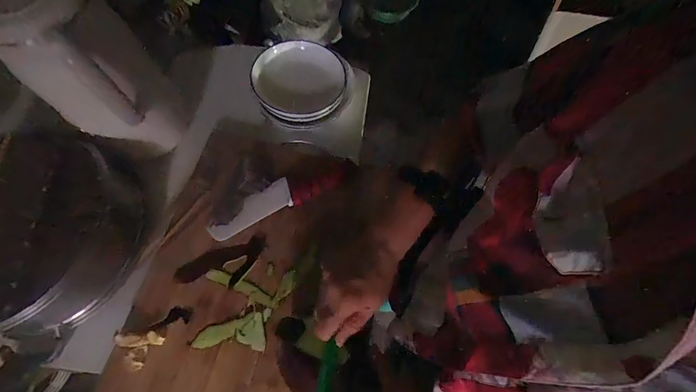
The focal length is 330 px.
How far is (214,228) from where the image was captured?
0.54 metres

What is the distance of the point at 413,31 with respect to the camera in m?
0.60

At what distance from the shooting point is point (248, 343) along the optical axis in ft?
1.59

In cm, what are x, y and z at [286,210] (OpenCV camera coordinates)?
(-10.3, 2.4, 55.5)

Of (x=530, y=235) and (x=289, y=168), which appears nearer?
(x=530, y=235)

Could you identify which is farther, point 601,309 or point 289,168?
point 289,168

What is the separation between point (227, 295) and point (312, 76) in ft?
1.42

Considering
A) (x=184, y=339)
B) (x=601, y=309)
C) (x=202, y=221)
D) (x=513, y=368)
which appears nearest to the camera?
(x=601, y=309)

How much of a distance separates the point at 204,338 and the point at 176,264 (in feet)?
0.39

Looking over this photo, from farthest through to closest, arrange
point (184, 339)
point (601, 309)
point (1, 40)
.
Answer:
point (184, 339)
point (1, 40)
point (601, 309)

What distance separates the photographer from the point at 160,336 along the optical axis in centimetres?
48.5

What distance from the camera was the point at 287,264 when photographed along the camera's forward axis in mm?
530

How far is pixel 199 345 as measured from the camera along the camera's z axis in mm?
484

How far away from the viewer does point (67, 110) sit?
0.47 meters

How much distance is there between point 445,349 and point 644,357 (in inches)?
8.35

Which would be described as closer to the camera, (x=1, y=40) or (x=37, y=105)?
(x=1, y=40)

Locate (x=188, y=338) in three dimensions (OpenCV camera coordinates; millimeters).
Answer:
(-236, 211, 488)

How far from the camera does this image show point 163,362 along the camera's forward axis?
1.557 ft

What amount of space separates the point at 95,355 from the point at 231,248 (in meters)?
0.25

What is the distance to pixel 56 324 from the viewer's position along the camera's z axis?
0.48 meters

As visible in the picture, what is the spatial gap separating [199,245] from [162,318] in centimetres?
11.6

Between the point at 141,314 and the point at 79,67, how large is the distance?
0.34 metres

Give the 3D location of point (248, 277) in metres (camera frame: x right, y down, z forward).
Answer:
(-0.157, 0.128, 0.519)
